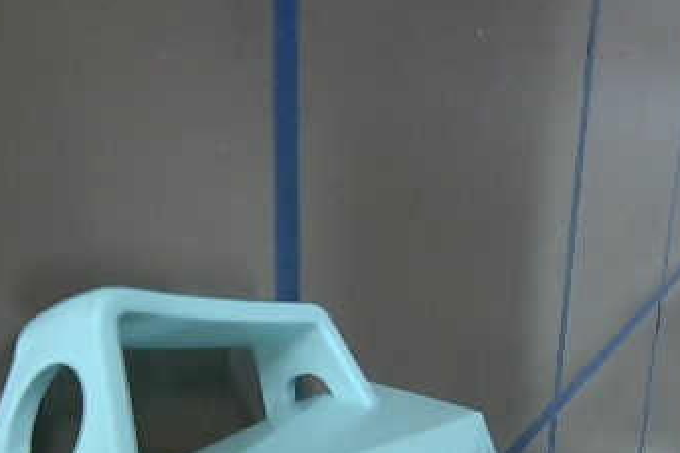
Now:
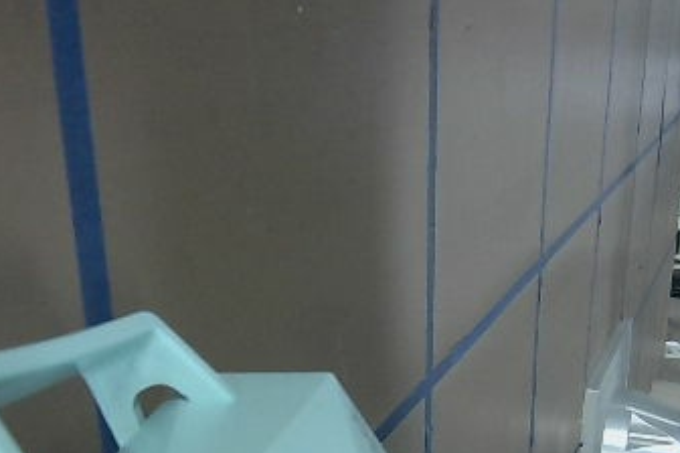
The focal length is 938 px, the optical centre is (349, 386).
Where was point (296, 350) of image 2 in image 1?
[446, 369]
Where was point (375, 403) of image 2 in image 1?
[505, 426]
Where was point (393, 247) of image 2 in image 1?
[537, 271]
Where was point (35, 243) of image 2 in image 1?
[243, 253]
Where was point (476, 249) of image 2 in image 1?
[607, 276]
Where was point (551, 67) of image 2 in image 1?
out of view
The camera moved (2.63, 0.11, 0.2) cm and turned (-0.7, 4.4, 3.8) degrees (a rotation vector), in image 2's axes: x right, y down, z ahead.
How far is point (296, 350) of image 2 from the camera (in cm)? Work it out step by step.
Same point in image 1: (446, 369)
Lens distortion: small
Without the rotation = (446, 369) rotated by (0.7, -4.4, -3.8) degrees = (372, 354)
Parallax in x = 372 - 296 = 76 px
Pixels from centre = 372 - 349 = 23 px
Depth = (focal length × move right - pixels from centre × move ahead) / parallax = (938 × 2.63 - 23 × 0.2) / 76 = (2466.94 - 4.6) / 76 = 2462.34 / 76 = 32.4 cm
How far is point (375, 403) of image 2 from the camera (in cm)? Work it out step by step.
Same point in image 1: (505, 426)
Lens distortion: small
Without the rotation = (505, 426) rotated by (0.7, -4.4, -3.8) degrees = (434, 406)
Parallax in x = 434 - 375 = 59 px
Pixels from centre = 434 - 349 = 85 px
Depth = (focal length × move right - pixels from centre × move ahead) / parallax = (938 × 2.63 - 85 × 0.2) / 59 = (2466.94 - 17) / 59 = 2449.94 / 59 = 41.5 cm
